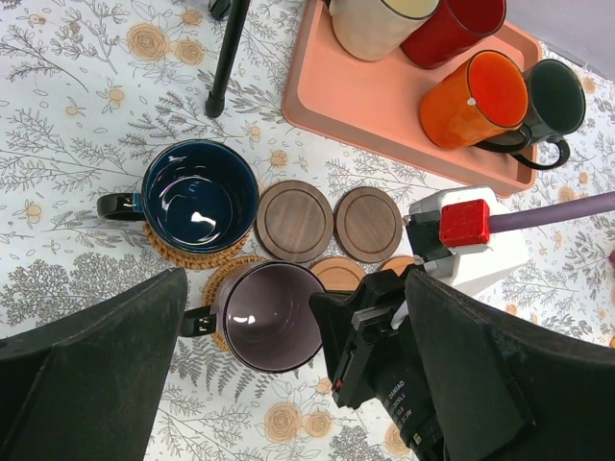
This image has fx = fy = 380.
Query: In the camera's view, shifting the gripper which way, left or right, would widen the sideways gap to the navy cup?
Result: Right.
Query: To tow the navy cup toward the nearer side edge of the picture, do you pull it left?
Result: Yes.
Query: Which half of the picture would contain the part of the woven coaster at 190,261, left or right, after a flip that keeps the top and bottom edges where they are?
Result: Right.
